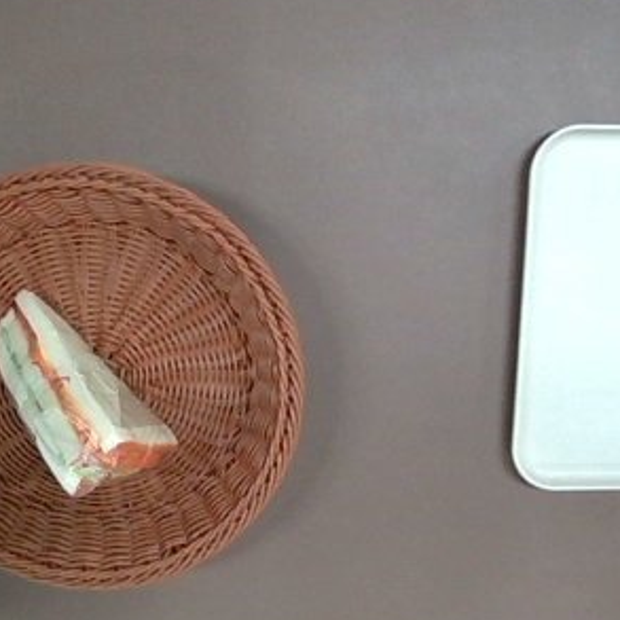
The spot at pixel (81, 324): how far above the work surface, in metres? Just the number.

0.016

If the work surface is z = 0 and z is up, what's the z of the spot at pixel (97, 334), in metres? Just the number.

0.016

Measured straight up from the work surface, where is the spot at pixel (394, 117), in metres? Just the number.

0.000

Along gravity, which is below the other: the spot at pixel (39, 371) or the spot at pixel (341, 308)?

spot at pixel (341, 308)

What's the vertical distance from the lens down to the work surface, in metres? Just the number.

0.597

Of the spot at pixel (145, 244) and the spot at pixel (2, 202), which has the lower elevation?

spot at pixel (145, 244)

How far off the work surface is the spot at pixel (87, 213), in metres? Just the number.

0.025

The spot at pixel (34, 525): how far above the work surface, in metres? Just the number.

0.027

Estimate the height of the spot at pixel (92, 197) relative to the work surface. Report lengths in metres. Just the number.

0.038

